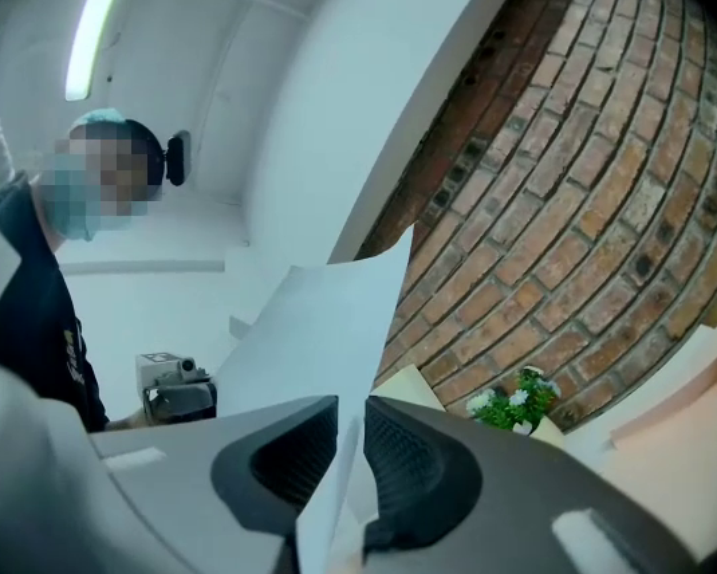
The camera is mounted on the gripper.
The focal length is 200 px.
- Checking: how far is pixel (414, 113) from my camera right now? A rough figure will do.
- 38 centimetres
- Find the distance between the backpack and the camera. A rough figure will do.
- No backpack in view, so I can't say.
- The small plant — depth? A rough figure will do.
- 28 centimetres
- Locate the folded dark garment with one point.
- The camera can't see the folded dark garment from here.
